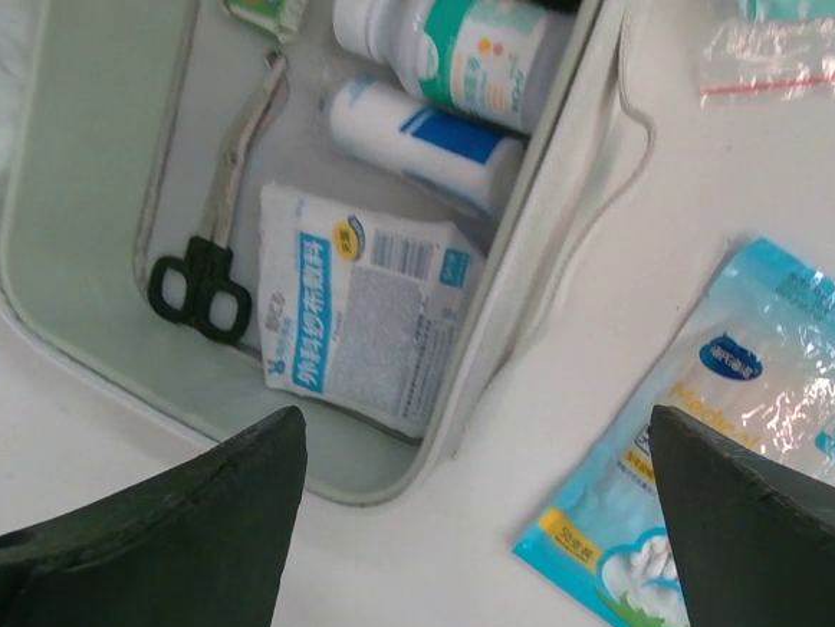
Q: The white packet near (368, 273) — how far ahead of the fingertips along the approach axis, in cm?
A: Still 12.0 cm.
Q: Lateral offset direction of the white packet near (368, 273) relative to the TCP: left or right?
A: I'd say left.
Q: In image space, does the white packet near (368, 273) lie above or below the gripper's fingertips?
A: The white packet near (368, 273) appears above the gripper's fingertips in the photo.
